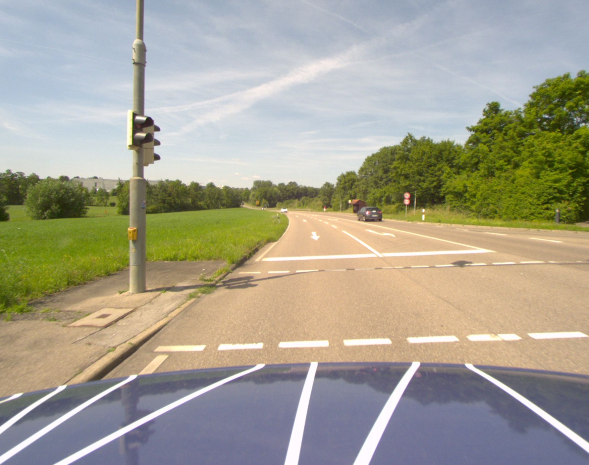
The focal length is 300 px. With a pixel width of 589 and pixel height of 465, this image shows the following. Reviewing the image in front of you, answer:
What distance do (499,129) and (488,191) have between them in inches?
374

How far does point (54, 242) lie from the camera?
1717 cm

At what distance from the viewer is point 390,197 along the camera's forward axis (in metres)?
53.6

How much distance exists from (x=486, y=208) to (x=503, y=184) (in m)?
2.93

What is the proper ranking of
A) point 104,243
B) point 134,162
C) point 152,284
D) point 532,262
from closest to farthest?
point 134,162
point 152,284
point 532,262
point 104,243

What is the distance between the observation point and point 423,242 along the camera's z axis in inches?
490

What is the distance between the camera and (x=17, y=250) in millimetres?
14462

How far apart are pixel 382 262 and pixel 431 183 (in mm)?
32432

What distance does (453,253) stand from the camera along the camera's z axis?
9601 millimetres

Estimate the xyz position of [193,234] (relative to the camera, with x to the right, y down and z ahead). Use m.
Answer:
(-6.38, 0.08, 19.96)

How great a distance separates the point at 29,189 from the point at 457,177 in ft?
331

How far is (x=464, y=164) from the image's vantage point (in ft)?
120

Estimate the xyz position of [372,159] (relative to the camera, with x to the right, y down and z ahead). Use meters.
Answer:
(18.00, -16.74, 66.38)

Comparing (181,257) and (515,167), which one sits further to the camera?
(515,167)

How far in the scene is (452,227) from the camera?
20001 mm

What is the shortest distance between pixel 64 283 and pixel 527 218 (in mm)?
27706

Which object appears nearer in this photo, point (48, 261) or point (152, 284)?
point (152, 284)

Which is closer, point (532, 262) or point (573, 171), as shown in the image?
point (532, 262)

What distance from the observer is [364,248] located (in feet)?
37.6

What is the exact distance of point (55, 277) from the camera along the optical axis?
6.83 metres

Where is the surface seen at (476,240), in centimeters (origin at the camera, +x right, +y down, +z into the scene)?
(797, 32, 1262)

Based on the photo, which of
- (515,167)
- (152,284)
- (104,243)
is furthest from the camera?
(515,167)

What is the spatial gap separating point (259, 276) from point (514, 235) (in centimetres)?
1387
